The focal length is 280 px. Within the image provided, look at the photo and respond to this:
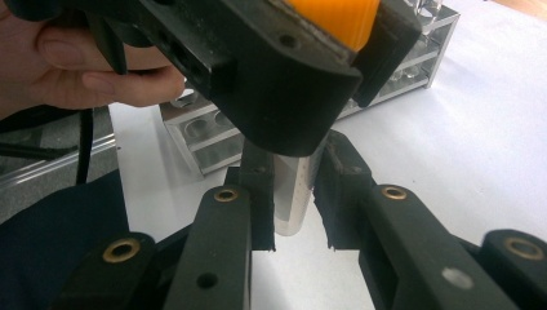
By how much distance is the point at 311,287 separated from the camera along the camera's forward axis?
177mm

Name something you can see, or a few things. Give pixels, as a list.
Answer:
- cap [332,20]

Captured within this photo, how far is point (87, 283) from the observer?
0.167 feet

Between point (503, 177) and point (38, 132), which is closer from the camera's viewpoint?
point (503, 177)

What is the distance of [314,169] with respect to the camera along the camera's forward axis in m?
0.090

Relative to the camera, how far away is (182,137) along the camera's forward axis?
19.5cm

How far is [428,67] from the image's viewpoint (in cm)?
26.1

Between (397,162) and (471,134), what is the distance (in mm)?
72

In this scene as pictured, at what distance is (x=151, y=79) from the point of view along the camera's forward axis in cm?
13.7

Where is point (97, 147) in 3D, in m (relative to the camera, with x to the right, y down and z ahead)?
(-0.731, -0.034, 1.162)

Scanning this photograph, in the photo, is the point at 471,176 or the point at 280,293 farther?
the point at 471,176

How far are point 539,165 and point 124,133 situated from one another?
36.2cm

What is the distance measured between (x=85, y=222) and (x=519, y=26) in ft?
1.706

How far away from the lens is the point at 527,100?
10.04 inches

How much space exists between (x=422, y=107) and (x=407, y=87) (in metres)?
0.024

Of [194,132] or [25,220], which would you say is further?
[25,220]

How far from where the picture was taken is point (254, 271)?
7.35 inches

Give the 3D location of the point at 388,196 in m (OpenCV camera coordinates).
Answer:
(0.031, 0.011, 0.074)
